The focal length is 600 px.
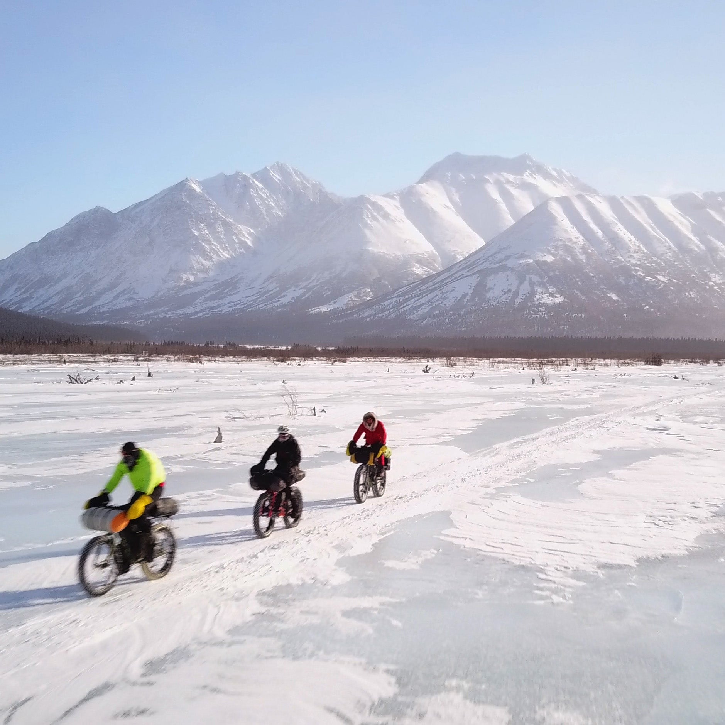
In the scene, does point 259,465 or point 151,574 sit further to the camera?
point 259,465

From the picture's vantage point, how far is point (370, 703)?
4449 millimetres

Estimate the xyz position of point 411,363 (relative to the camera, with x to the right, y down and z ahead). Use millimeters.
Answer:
(5470, 130, 67750)

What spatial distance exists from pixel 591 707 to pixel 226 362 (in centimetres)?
5606

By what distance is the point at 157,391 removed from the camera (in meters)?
29.1

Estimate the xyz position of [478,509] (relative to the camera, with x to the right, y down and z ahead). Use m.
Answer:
(1.87, 2.36, 9.71)

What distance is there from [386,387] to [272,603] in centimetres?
2838

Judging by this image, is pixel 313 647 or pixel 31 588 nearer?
pixel 313 647

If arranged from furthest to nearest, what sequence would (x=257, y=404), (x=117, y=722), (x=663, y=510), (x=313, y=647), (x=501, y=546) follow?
1. (x=257, y=404)
2. (x=663, y=510)
3. (x=501, y=546)
4. (x=313, y=647)
5. (x=117, y=722)

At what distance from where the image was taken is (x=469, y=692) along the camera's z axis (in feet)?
15.1

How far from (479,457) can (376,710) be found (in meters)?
10.1

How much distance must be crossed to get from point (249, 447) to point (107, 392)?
16.3m

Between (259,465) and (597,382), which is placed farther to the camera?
(597,382)

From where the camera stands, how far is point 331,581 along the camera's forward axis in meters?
6.71

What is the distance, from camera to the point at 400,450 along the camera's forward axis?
49.6ft

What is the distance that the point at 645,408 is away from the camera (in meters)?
24.6

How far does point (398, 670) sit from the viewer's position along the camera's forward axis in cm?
489

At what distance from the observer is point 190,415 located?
21.0 metres

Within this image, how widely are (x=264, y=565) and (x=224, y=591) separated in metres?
0.82

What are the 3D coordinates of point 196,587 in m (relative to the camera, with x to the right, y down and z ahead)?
(-1.77, 2.39, 6.40)

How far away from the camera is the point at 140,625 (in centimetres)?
551

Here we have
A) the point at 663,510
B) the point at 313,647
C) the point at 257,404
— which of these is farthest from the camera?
the point at 257,404

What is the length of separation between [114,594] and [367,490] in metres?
4.85
